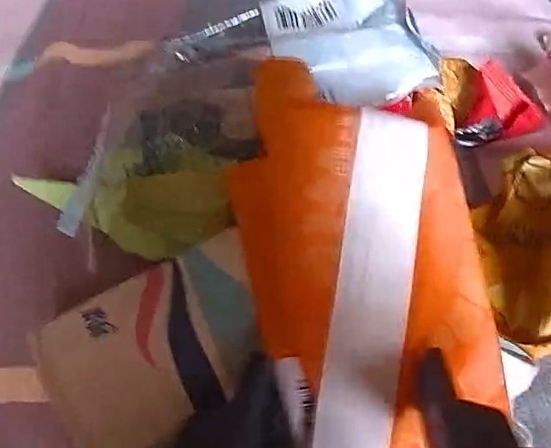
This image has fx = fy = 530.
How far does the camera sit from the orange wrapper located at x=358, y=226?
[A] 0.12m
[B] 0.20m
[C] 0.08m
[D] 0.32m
[A]
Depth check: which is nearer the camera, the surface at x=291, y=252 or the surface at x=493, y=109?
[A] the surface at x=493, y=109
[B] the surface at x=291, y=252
[B]
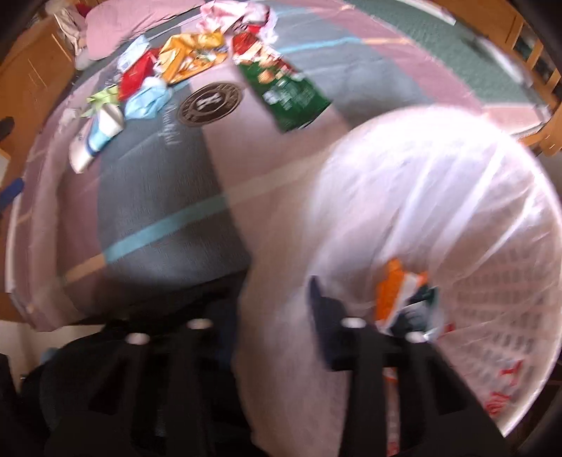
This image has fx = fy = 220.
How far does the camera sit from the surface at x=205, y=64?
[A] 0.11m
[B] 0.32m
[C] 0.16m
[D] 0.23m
[D]
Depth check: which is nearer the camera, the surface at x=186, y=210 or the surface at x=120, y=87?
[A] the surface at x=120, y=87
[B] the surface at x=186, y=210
[B]
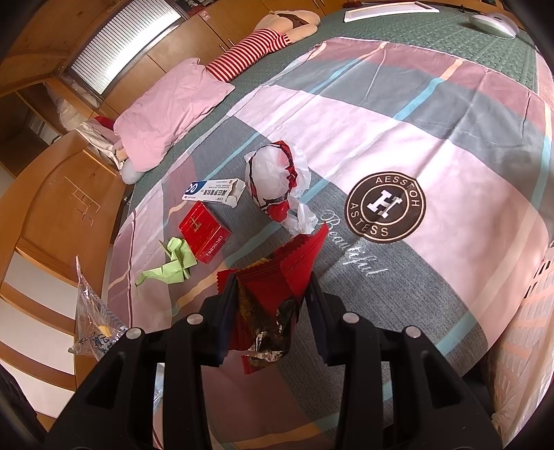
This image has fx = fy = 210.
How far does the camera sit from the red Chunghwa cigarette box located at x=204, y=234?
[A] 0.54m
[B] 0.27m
[B]
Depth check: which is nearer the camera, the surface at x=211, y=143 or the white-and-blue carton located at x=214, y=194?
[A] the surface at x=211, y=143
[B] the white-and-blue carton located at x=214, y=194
[B]
